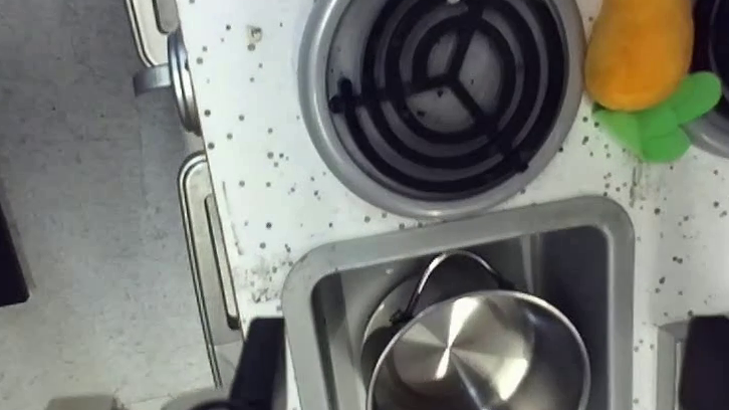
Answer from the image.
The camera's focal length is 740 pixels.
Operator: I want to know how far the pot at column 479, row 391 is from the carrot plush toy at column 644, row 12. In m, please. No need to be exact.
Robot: 0.23 m.
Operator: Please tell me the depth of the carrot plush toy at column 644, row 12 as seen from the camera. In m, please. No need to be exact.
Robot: 0.33 m.
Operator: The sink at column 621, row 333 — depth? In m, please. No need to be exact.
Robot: 0.41 m.
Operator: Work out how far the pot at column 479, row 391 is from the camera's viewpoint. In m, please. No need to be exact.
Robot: 0.44 m.
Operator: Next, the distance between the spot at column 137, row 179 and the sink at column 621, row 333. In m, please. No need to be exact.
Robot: 0.69 m.
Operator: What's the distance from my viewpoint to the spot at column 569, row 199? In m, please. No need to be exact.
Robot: 0.38 m.
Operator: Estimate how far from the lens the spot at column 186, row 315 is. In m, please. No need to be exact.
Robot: 1.00 m.
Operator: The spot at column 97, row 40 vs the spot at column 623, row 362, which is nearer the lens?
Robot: The spot at column 623, row 362.
